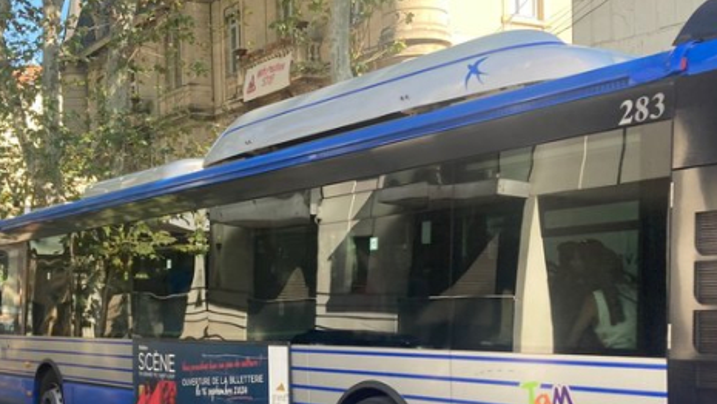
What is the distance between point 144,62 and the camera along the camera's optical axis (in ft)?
81.4

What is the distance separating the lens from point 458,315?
6290 mm

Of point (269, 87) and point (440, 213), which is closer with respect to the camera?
point (440, 213)

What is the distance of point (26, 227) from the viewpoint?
12.5 m

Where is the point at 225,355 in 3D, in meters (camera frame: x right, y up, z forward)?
(-1.22, -1.42, 8.50)

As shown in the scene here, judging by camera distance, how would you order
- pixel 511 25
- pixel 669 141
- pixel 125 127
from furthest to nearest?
1. pixel 511 25
2. pixel 125 127
3. pixel 669 141

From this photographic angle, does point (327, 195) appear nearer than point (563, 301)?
No

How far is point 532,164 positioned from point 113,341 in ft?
20.3

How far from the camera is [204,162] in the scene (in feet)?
32.8

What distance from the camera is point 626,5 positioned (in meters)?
15.7

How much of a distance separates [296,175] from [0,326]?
7267 millimetres

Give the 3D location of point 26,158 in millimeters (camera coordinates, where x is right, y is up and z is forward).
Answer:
(-6514, 865, 17899)

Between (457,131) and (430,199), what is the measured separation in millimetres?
523

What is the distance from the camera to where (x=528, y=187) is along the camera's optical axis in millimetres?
5866

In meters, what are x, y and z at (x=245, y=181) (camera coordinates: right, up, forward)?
(-1.04, 0.19, 8.49)

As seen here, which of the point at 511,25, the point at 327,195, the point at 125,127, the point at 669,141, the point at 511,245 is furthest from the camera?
the point at 511,25

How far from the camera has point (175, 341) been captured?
925cm

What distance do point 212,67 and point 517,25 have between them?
10.8 m

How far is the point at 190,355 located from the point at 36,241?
435cm

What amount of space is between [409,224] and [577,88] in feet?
5.60

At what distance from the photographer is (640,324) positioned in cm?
507

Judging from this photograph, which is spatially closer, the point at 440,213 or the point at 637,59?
the point at 637,59

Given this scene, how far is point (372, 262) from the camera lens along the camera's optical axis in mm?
7075
